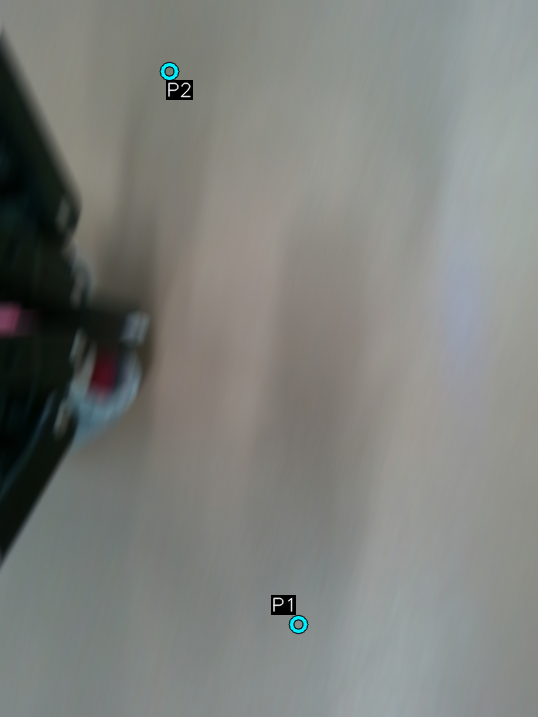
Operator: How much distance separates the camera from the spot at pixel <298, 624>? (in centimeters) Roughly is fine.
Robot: Looking through the camera, the spot at pixel <298, 624> is about 16 cm away.
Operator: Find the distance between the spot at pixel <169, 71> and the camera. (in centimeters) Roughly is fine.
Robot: The camera sees the spot at pixel <169, 71> at a depth of 17 cm.
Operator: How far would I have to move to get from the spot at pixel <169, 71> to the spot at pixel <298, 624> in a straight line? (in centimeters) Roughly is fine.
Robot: The segment joining the spot at pixel <169, 71> and the spot at pixel <298, 624> has a length of 22 cm.
